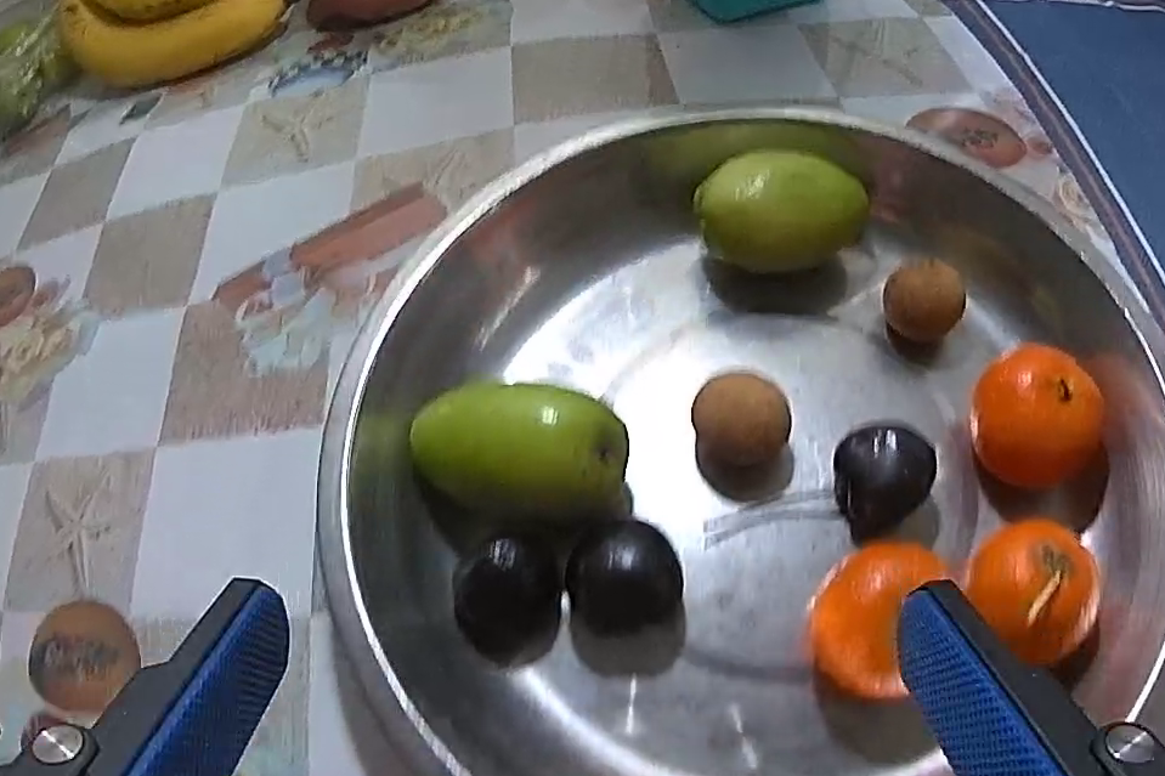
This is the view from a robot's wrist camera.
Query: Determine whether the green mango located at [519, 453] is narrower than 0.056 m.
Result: Yes
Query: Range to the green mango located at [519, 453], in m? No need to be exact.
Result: The camera is 0.18 m from the green mango located at [519, 453].
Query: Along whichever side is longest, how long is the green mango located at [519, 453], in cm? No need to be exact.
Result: It's 6 cm long.
